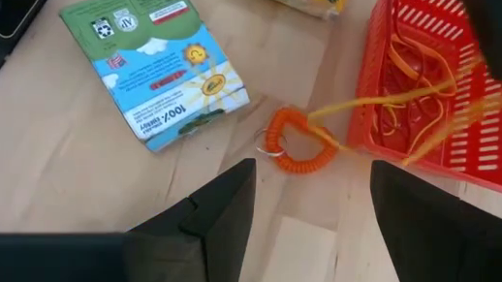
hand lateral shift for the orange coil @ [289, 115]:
left 1.1 cm
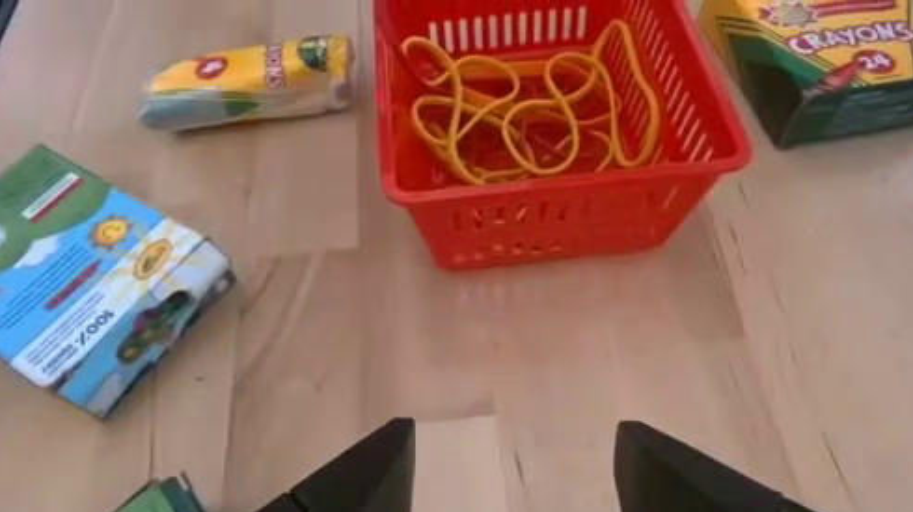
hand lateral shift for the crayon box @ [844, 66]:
right 14.4 cm
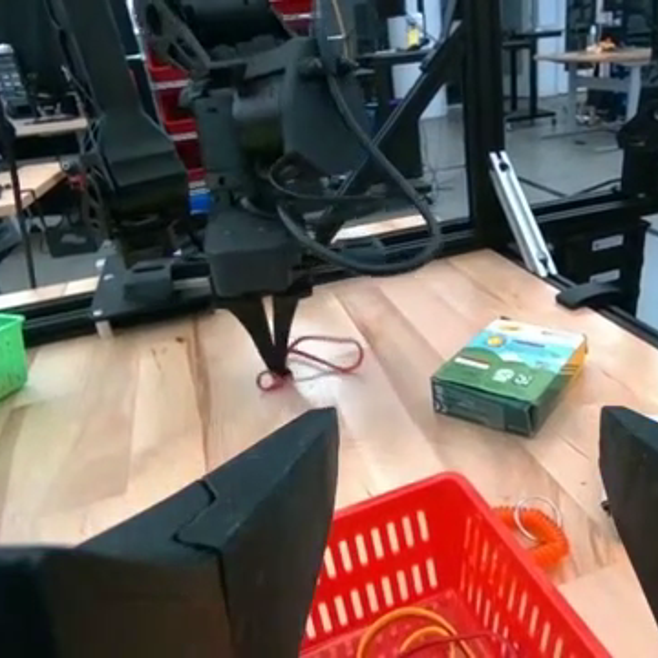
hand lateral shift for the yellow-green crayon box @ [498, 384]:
right 3.9 cm
